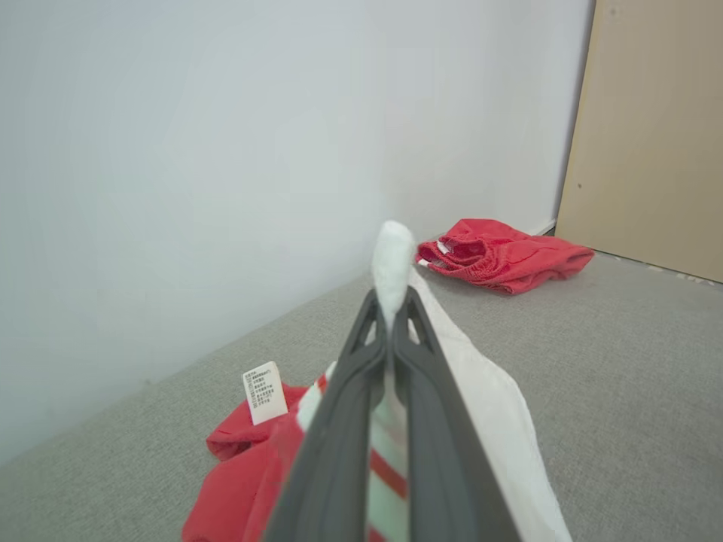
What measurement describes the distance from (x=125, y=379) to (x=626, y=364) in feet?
1.771

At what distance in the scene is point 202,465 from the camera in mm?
227

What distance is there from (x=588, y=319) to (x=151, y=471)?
0.391 metres

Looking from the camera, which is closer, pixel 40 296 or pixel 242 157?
pixel 40 296

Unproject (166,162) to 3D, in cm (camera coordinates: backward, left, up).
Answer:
(-42.4, 21.7, 12.2)

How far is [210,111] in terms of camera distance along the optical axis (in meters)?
0.442

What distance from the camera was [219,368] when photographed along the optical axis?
31.8cm

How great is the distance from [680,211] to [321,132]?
111.3cm

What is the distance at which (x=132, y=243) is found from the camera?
0.420 m

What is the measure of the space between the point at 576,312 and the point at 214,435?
0.349 metres

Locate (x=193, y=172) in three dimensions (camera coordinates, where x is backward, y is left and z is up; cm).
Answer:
(-44.6, 19.6, 11.6)

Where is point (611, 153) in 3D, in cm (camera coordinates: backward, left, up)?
(-110.6, -79.2, 37.4)

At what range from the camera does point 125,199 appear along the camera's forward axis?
40.5 centimetres

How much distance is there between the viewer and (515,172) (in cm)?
100.1

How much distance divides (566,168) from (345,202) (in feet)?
3.375

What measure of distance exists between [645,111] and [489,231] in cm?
93.4

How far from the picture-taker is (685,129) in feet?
3.112

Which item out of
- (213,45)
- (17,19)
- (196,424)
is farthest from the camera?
(213,45)

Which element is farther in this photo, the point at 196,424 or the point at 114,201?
the point at 114,201

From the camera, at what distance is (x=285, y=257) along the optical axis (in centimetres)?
56.4

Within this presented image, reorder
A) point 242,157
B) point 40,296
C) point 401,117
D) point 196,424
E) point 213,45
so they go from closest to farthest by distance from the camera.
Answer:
point 196,424 < point 40,296 < point 213,45 < point 242,157 < point 401,117

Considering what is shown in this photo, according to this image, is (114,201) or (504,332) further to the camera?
(114,201)

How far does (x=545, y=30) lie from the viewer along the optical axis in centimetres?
91.4
